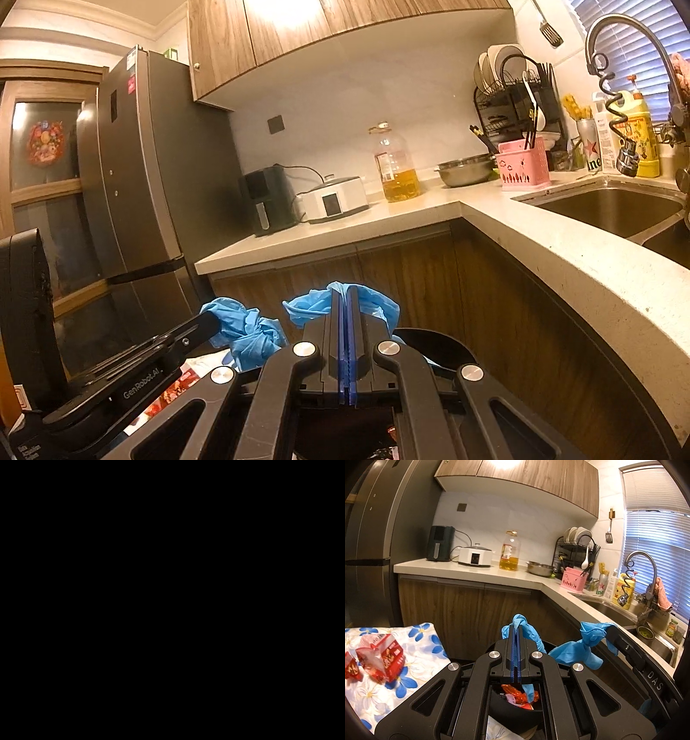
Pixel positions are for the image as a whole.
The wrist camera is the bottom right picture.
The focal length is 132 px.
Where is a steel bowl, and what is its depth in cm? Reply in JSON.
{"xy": [540, 569], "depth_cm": 112.5}
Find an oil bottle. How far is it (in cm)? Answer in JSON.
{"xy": [510, 552], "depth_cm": 103.7}
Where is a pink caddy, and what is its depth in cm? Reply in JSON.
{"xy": [573, 580], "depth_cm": 76.0}
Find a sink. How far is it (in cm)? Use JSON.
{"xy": [610, 610], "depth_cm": 70.0}
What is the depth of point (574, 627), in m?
0.49
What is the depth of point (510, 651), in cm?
8.7
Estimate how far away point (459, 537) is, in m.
1.08
